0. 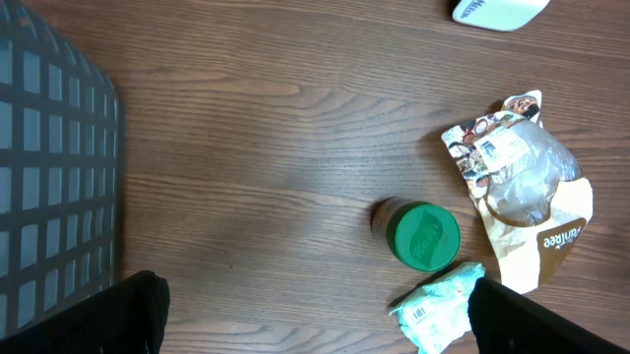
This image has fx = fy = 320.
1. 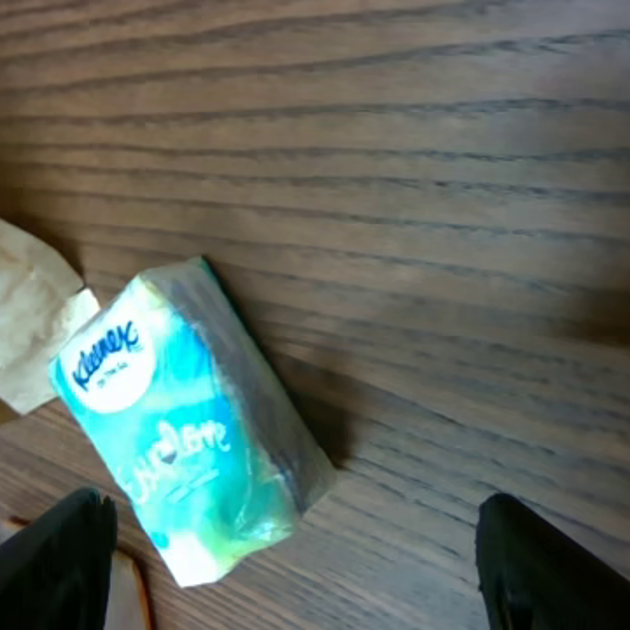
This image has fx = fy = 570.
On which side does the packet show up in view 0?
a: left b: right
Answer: b
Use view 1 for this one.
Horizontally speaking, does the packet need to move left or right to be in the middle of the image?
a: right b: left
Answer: a
